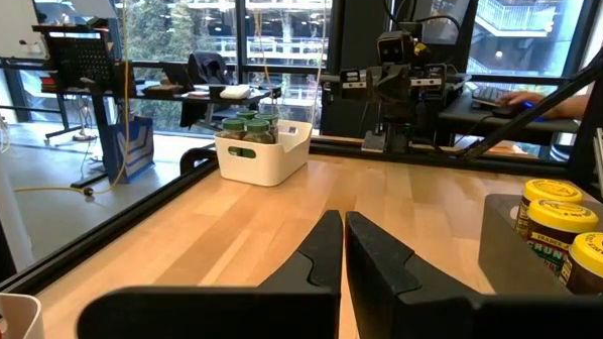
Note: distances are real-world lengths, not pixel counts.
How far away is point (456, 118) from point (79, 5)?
3.813 m

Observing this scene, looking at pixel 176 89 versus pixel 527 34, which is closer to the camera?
pixel 176 89

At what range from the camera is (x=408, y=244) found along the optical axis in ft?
1.418

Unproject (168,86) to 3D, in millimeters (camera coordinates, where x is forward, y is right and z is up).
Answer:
(2311, -939, 589)

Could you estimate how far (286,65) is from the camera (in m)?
3.622

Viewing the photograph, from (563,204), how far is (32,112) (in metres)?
4.977

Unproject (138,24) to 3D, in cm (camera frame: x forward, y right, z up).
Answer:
(362.9, -181.8, 161.5)

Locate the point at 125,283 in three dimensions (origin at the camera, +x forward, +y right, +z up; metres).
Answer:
(0.349, -0.189, -0.122)

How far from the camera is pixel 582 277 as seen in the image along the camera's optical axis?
0.230 m

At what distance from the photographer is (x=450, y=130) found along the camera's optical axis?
100.1 centimetres

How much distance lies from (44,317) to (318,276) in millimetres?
361

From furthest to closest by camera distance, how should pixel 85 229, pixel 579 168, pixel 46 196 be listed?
pixel 46 196, pixel 85 229, pixel 579 168

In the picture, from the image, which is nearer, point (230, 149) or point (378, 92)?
point (378, 92)

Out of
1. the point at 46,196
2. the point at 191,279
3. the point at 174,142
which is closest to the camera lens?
the point at 191,279

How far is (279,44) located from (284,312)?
3.814 meters

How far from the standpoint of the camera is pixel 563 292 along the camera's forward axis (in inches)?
9.10

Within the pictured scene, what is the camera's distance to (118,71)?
216.0 cm

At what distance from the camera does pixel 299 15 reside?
11.299ft

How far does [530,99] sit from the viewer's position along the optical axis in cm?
97.4

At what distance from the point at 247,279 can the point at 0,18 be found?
465.8 cm

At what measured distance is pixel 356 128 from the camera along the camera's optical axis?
4.000 ft

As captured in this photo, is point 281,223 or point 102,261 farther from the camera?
point 281,223

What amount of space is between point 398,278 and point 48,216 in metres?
2.779
